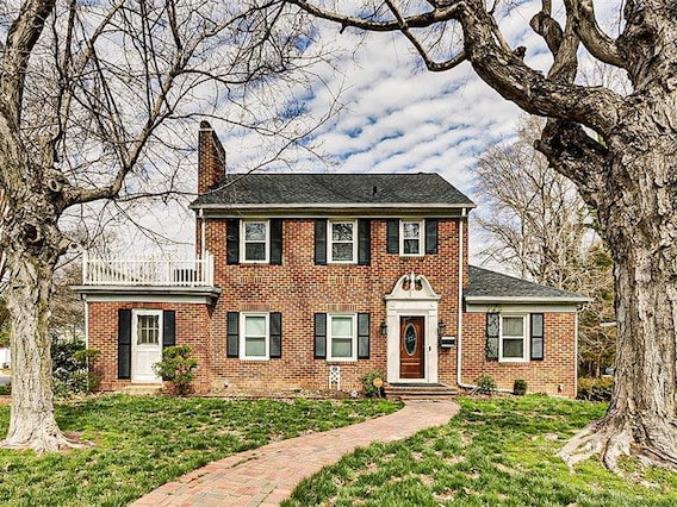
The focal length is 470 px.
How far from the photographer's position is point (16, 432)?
6.09 metres

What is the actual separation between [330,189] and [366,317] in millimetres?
3987

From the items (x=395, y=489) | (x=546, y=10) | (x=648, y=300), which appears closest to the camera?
(x=395, y=489)

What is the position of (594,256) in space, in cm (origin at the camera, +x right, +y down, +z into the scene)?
(1063, 12, 1959)

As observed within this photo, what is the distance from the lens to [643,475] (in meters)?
5.07

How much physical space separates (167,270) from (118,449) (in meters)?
6.78

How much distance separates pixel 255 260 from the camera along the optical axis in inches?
510

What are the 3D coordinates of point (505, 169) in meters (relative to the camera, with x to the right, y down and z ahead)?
(7.42, -3.73, 20.83)

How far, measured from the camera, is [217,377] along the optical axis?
12552 mm

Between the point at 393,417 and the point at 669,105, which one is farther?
the point at 393,417

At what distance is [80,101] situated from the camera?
681cm

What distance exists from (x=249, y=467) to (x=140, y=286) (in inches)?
312

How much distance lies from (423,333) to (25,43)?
10594 millimetres

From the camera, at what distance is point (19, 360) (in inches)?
243

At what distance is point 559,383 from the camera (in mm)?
12618

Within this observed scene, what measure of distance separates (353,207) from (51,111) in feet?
24.7

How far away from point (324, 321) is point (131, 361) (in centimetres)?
514

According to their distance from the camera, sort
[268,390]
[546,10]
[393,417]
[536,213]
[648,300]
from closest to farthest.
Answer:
[648,300]
[546,10]
[393,417]
[268,390]
[536,213]

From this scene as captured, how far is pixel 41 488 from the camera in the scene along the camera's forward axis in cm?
465

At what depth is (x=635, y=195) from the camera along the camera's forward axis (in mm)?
5723

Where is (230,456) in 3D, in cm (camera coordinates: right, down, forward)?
(-140, 263, 604)

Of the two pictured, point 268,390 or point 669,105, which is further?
point 268,390
